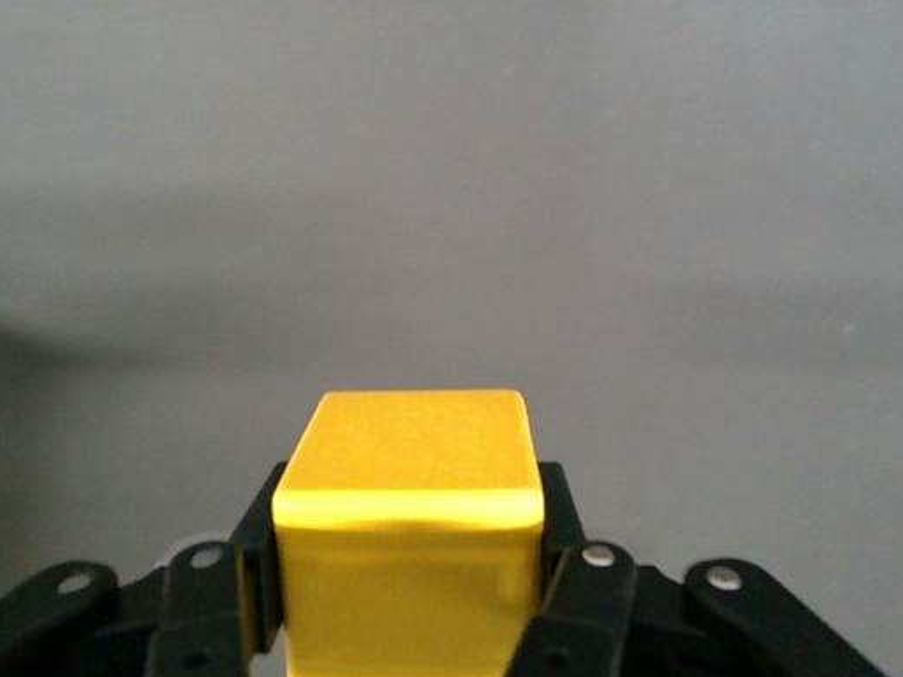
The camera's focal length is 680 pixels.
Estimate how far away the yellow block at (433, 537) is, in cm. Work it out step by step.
True size ≈ 4.7 cm
Edges: (275, 537), (541, 537)
Size in the image = 541 - 275 = 266 px
Distance = focal length · true size / size in the image = 680 · 4.7 / 266 = 12.0 cm
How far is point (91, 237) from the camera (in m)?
0.461
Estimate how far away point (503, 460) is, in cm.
12.8
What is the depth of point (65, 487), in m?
0.529
